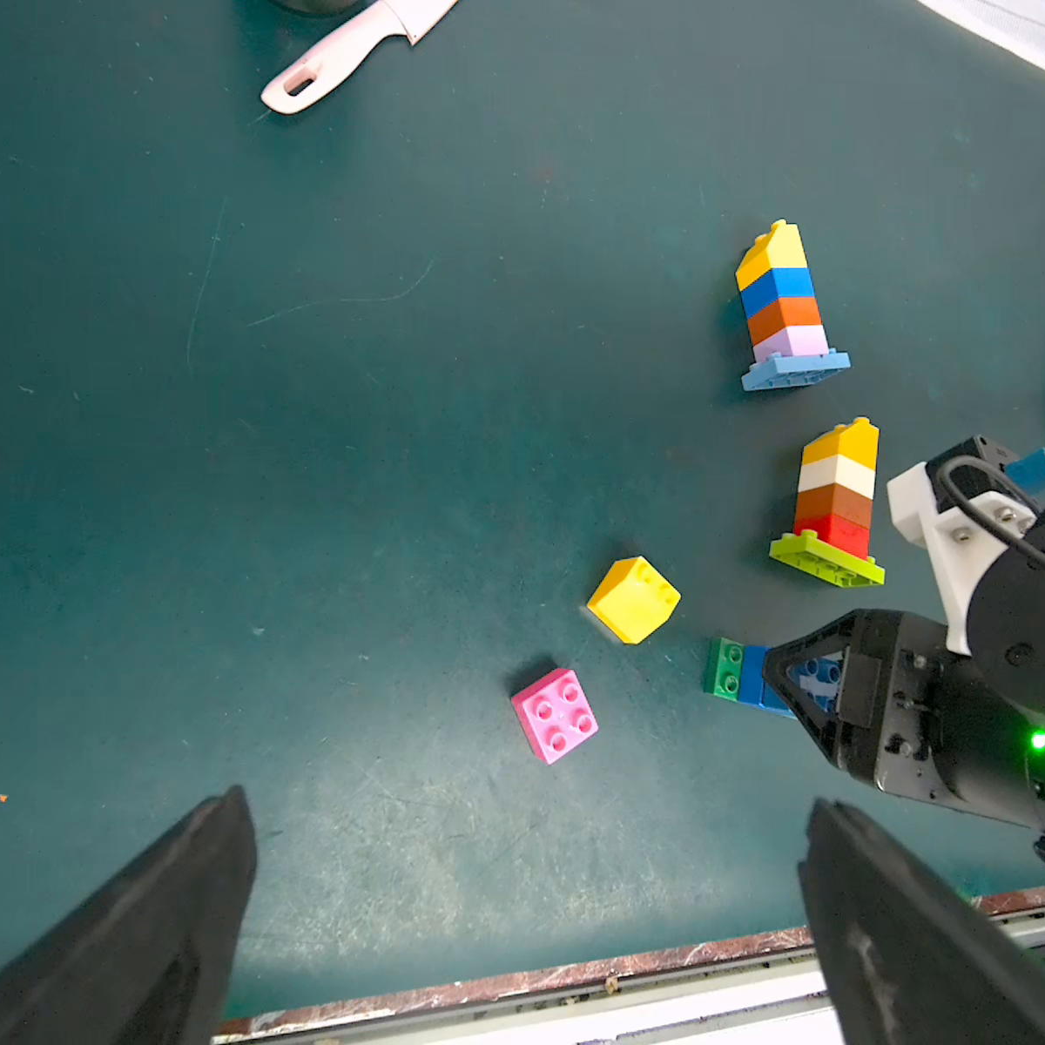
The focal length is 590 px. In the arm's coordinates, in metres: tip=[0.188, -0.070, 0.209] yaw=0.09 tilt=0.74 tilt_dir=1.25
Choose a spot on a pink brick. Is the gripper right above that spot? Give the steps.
Pink brick: at (553, 714)
Where the gripper would land: (389, 705)
Offset right in the image ~ 0.076 m
Offset up in the image ~ -0.005 m
Image right, in the arm's axes = (cos(yaw), sin(yaw)) = (cos(0.09), sin(0.09)) = (0.996, 0.090)
Image up, in the arm's axes = (-sin(yaw), cos(yaw)) = (-0.090, 0.996)
Move = offset right * image right + offset up * image up = 0.076 * (0.996, 0.090) + (-0.005) * (-0.090, 0.996) = (0.076, 0.002) m
Goal = tip + move = (0.188, -0.070) + (0.076, 0.002) = (0.264, -0.068) m
Length of the move = sqrt(0.076**2 + 0.002**2) = 0.076 m
Lined up (within 0.02 m)? 0.076 >= 0.02, so no
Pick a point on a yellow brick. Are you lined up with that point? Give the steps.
Yellow brick: at (633, 600)
Where the gripper would land: (389, 705)
Offset right in the image ~ 0.119 m
Offset up in the image ~ 0.048 m
Image right, in the arm's axes = (cos(yaw), sin(yaw)) = (cos(0.09), sin(0.09)) = (0.996, 0.090)
Image up, in the arm's axes = (-sin(yaw), cos(yaw)) = (-0.090, 0.996)
Move = offset right * image right + offset up * image up = 0.119 * (0.996, 0.090) + 0.048 * (-0.090, 0.996) = (0.114, 0.059) m
Goal = tip + move = (0.188, -0.070) + (0.114, 0.059) = (0.302, -0.011) m
Length of the move = sqrt(0.114**2 + 0.059**2) = 0.128 m
Lined up (within 0.02 m)? 0.128 >= 0.02, so no
